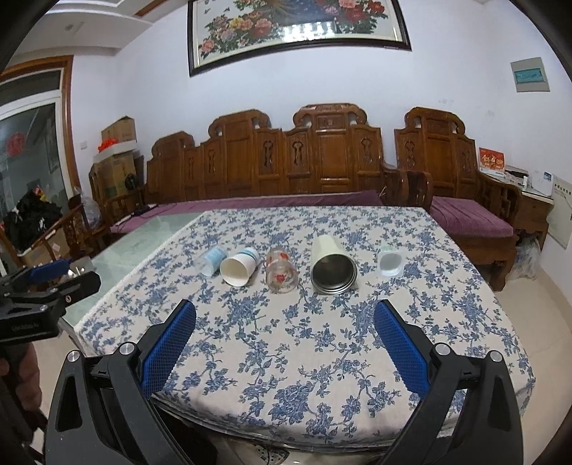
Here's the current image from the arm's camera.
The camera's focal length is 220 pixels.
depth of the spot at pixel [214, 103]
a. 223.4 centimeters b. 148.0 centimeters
b.
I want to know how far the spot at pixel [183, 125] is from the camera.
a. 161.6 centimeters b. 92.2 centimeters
a.
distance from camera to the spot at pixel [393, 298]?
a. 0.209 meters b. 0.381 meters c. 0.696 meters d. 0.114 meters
b.
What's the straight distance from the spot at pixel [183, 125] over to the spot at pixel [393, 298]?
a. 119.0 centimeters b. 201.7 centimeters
b.
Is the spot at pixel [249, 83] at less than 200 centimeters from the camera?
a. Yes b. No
a.
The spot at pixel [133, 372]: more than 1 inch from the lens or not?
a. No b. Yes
b.
